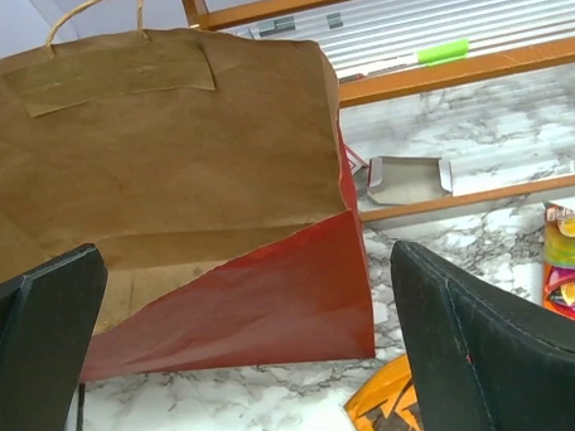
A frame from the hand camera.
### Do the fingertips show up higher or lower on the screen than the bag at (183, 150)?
lower

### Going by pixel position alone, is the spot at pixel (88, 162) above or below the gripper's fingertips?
above

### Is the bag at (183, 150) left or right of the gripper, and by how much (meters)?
0.063 meters left

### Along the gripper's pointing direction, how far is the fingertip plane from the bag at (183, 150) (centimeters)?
20.7 centimeters

